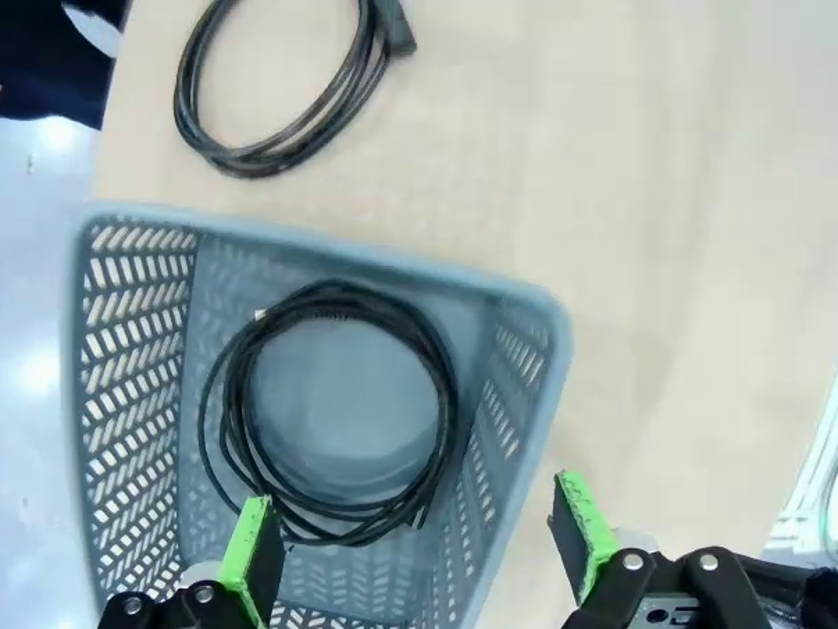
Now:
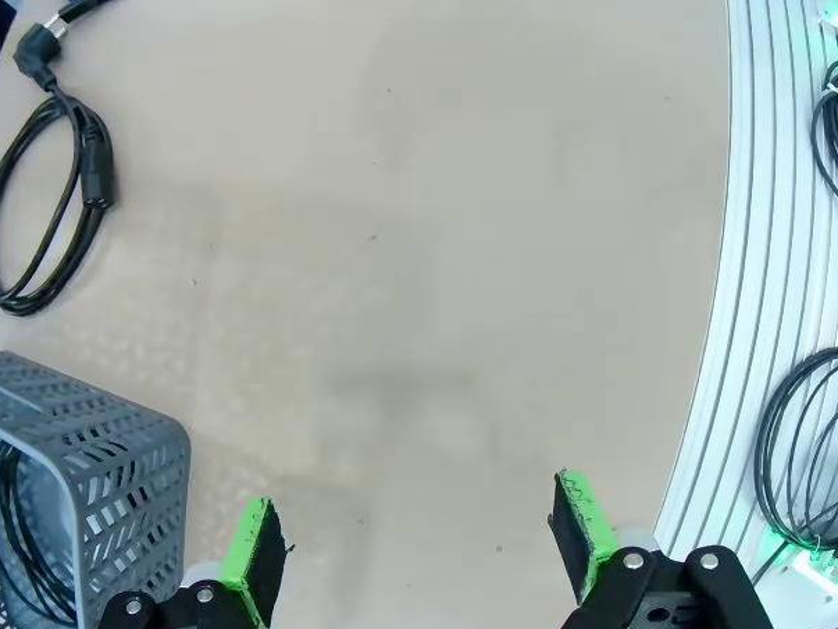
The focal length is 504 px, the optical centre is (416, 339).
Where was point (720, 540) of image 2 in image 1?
[825, 406]
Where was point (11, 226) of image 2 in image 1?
[231, 77]
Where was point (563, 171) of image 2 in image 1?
[789, 89]
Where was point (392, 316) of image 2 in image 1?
[690, 184]
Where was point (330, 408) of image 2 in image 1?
[641, 261]
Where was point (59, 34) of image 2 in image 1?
out of view
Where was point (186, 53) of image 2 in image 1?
out of view
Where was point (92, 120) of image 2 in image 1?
out of view
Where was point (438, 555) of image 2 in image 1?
[707, 392]
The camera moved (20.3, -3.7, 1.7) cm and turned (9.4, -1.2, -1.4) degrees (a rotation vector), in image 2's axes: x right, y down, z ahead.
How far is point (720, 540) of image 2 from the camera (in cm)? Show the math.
In image 1: (825, 406)
Lens distortion: too large to triangulate
Depth ≈ 43.1 cm
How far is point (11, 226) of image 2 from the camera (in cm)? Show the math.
In image 1: (231, 77)
Lens distortion: too large to triangulate
Depth ≈ 29.3 cm
